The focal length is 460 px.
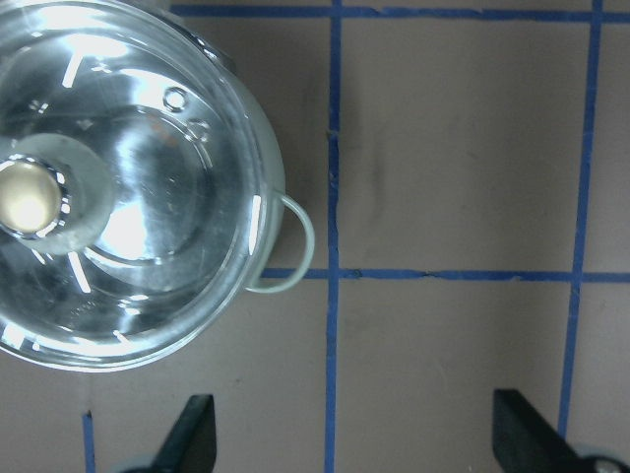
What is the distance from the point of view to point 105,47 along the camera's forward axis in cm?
32.2

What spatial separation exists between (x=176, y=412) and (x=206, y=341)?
81 millimetres

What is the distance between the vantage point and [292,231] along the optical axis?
17.15 inches

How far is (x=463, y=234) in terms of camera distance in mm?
436

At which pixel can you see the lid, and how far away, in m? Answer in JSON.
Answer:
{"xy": [149, 228], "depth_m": 0.395}

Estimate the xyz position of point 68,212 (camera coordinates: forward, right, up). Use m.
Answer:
(0.243, -0.132, 0.013)

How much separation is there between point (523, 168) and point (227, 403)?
0.365 m

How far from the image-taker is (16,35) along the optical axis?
0.296 metres

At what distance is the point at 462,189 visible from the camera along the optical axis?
16.94 inches

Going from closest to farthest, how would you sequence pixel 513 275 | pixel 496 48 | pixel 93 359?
pixel 93 359
pixel 496 48
pixel 513 275

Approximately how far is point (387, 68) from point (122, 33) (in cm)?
22.4

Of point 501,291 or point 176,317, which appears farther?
point 501,291

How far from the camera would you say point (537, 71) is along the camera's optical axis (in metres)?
0.416

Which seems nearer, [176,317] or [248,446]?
[176,317]

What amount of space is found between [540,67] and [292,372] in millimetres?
370

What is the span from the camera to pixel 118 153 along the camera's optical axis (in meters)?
0.388

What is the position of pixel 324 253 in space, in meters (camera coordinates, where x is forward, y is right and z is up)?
(0.438, 0.007, -0.016)

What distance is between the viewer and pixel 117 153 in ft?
1.272
